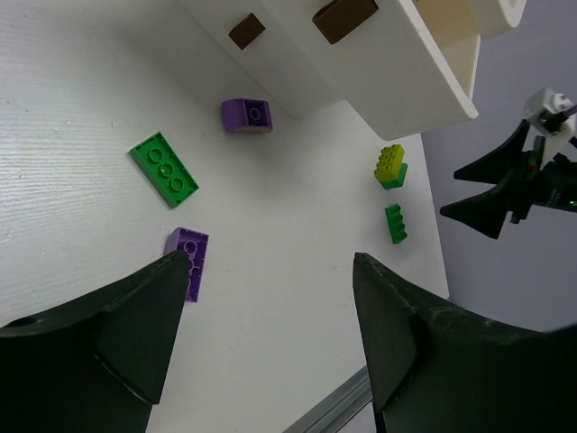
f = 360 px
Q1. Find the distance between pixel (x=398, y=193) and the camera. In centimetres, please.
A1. 63.2 cm

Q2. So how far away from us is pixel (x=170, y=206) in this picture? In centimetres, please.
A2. 33.2 cm

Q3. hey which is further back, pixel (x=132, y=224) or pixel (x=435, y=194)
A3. pixel (x=435, y=194)

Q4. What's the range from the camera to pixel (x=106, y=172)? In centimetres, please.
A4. 29.8 cm

